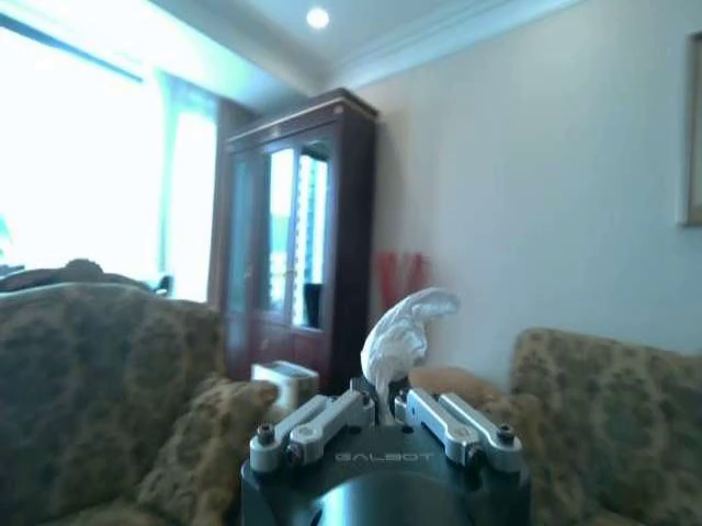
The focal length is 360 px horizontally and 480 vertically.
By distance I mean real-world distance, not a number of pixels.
Point x=248, y=89 and point x=208, y=495 are 2.86 metres apart.
Point x=187, y=181 and point x=489, y=113 are 2.84 metres apart.
Point x=528, y=427 and point x=655, y=375 are 0.58 metres apart.
Relative to point x=528, y=427, point x=489, y=113 is further back by 0.91 metres.
The extra depth of point x=187, y=181 over point x=655, y=375 is 2.12 metres.
